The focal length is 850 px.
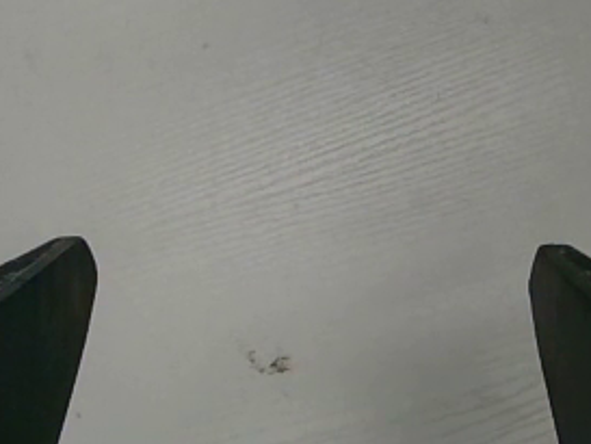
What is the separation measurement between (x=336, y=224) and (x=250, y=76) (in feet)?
0.223

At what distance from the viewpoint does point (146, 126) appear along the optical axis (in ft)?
1.128

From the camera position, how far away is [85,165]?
34.8 cm

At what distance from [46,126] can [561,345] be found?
26.9 centimetres

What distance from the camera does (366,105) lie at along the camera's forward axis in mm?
328

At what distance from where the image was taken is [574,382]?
0.126 meters

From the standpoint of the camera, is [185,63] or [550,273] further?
[185,63]

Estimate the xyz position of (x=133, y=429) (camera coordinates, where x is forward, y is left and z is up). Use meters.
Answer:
(0.343, 0.063, -0.081)

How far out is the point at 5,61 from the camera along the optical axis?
35.5 centimetres

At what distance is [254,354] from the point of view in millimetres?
335

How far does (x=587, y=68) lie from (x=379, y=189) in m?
0.092

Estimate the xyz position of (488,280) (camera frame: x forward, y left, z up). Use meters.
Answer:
(0.318, -0.073, -0.022)

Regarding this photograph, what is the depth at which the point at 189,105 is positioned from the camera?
1.118 feet

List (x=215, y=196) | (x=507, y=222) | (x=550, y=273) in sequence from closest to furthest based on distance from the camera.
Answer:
(x=550, y=273) → (x=507, y=222) → (x=215, y=196)

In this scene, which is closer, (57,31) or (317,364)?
(317,364)

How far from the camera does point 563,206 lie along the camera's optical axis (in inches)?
12.34

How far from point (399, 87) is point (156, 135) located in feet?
0.325

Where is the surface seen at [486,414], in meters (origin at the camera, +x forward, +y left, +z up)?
(0.318, -0.072, -0.072)

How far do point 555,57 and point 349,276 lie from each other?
4.53 inches

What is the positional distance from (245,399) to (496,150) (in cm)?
13.6

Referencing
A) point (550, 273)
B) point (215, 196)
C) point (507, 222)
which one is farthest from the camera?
point (215, 196)

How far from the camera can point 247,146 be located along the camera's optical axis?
0.336 metres

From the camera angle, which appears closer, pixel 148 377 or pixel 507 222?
pixel 507 222
